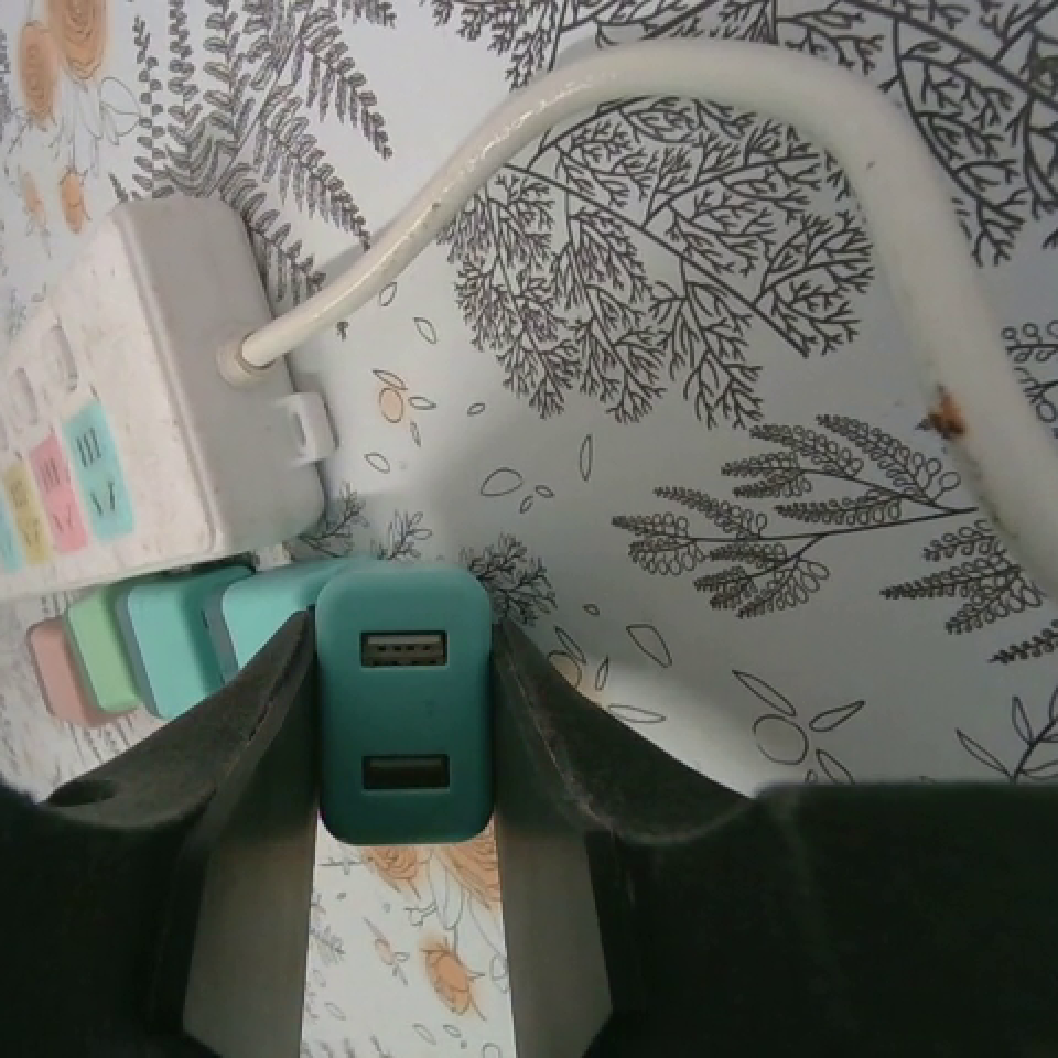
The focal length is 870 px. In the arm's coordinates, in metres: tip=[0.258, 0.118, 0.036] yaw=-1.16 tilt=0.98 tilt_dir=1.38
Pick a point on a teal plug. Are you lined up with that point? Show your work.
Teal plug: pixel (402, 629)
Going straight down, the gripper lands at: (508, 598)
Gap right in the image ≈ 0.015 m, ignoring height (the point only appears left of the landing spot because of the viewpoint)
Gap up in the image ≈ 0.012 m, ignoring height (the point only appears below the landing spot because of the viewpoint)
Image right, in the arm's axes = (cos(yaw), sin(yaw)) = (cos(-1.16), sin(-1.16)) = (0.399, -0.917)
Image up, in the arm's axes = (-sin(yaw), cos(yaw)) = (0.917, 0.399)
Move = gap right × image right + gap up × image up = 0.015 × (0.399, -0.917) + 0.012 × (0.917, 0.399) = (0.017, -0.009) m
Goal = tip + move = (0.258, 0.118) + (0.017, -0.009) = (0.275, 0.109) m
Distance to move = √(0.017² + (-0.009)²) = 0.019 m
Lined up (within 0.02 m)? 0.019 < 0.02, so yes
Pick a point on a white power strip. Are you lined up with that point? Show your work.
White power strip: pixel (102, 461)
Going straight down, the gripper lands at: (508, 598)
Gap right in the image ≈ -0.113 m
Gap up in the image ≈ 0.006 m
Image right, in the arm's axes = (cos(yaw), sin(yaw)) = (cos(-1.16), sin(-1.16)) = (0.399, -0.917)
Image up, in the arm's axes = (-sin(yaw), cos(yaw)) = (0.917, 0.399)
Move = gap right × image right + gap up × image up = -0.113 × (0.399, -0.917) + 0.006 × (0.917, 0.399) = (-0.040, 0.106) m
Goal = tip + move = (0.258, 0.118) + (-0.040, 0.106) = (0.218, 0.224) m
Distance to move = √((-0.040)² + 0.106²) = 0.113 m
Lined up (within 0.02 m)? 0.113 ≥ 0.02, so no
